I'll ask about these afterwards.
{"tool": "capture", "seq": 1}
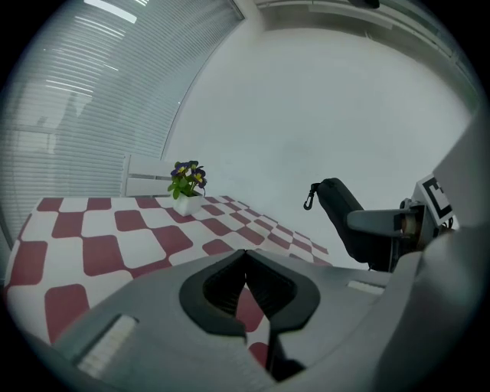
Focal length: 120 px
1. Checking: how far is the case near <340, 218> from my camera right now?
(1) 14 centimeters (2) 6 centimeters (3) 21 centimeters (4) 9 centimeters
1
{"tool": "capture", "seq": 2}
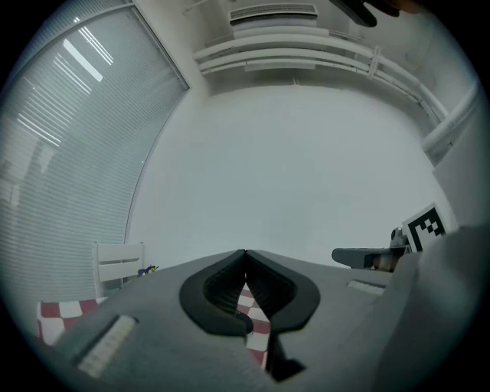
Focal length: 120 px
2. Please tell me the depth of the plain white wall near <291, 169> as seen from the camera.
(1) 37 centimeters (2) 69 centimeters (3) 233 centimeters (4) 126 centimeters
2
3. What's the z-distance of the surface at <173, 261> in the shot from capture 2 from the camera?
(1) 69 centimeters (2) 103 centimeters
1
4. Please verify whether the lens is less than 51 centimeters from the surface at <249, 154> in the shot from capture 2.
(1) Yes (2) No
2
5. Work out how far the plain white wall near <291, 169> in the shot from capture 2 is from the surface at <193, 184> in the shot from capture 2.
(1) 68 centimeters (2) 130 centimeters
1
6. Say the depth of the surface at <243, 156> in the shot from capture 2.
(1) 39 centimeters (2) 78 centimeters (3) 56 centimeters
2
